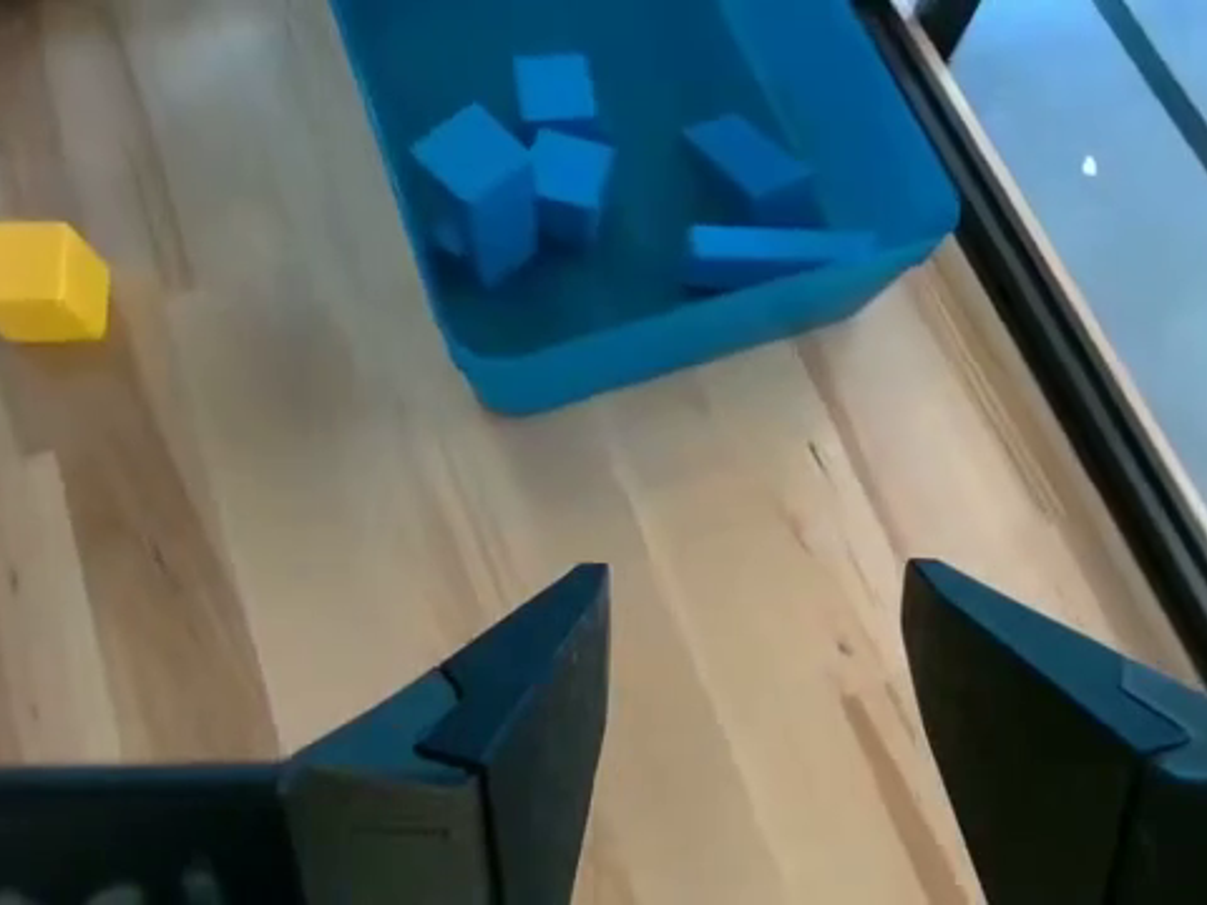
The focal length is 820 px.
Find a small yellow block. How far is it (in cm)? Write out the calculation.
Pixel: (33, 277)
Endpoints: (33, 222), (33, 340)
Size in pixels = 340 - 222 = 118 px
Actual size ≈ 4.0 cm
Distance = focal length * actual size / size in pixels = 820 * 4.0 / 118 = 27.8 cm
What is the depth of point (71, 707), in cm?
25.1
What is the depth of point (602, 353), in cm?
27.1
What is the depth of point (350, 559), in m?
0.280
